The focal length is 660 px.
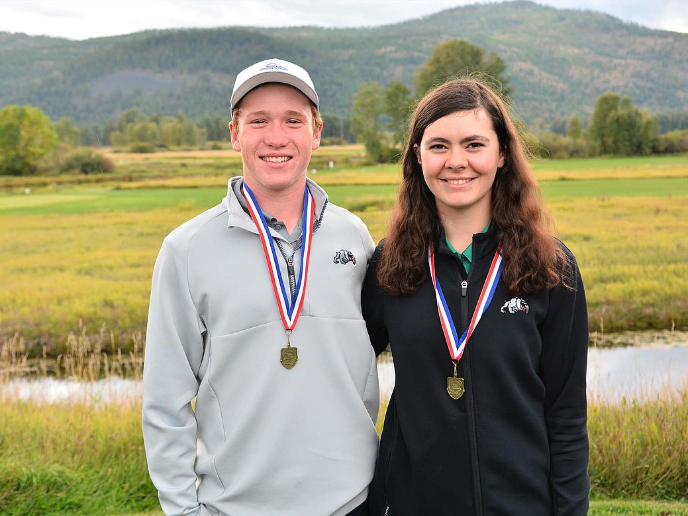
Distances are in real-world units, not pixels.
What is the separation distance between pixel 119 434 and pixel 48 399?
339cm

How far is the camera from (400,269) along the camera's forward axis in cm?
276

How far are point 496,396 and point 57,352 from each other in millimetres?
17524

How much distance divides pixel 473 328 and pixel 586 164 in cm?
7963

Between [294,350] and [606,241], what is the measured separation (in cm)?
2814

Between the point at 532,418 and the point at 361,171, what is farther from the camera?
the point at 361,171

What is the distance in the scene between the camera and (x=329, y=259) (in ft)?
9.09

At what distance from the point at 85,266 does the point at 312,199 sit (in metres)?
27.4

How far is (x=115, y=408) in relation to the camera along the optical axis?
7754 mm

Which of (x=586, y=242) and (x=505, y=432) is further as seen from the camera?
(x=586, y=242)

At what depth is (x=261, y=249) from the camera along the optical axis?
2.70 m

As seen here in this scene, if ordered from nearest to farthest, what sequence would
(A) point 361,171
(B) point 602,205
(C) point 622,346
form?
(C) point 622,346 → (B) point 602,205 → (A) point 361,171

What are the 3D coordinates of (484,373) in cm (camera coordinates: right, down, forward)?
(55, 45, 257)

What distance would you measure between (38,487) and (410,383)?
457 centimetres

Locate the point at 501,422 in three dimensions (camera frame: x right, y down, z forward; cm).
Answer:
(61, 64, 256)

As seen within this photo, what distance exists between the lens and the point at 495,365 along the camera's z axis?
2.55 meters

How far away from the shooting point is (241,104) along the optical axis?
280cm

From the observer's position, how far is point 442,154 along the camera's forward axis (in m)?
2.71

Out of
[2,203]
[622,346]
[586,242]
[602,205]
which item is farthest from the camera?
[2,203]

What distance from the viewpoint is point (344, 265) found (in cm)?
281

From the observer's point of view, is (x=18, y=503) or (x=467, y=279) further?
(x=18, y=503)

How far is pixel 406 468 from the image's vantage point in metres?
2.70

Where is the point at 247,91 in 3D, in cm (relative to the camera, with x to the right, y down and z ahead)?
(-40, -69, 274)
